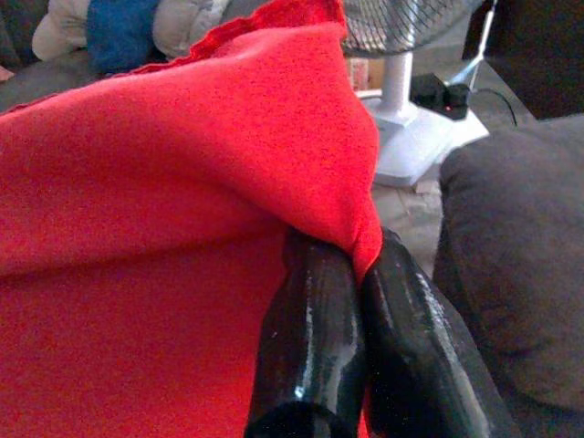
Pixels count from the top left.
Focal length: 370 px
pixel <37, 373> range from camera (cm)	10.2
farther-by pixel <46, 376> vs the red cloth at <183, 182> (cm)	2.3
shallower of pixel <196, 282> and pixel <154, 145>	pixel <154, 145>
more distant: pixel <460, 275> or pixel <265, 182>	pixel <460, 275>
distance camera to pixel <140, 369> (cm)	10.1
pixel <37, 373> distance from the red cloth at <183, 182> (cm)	7.3
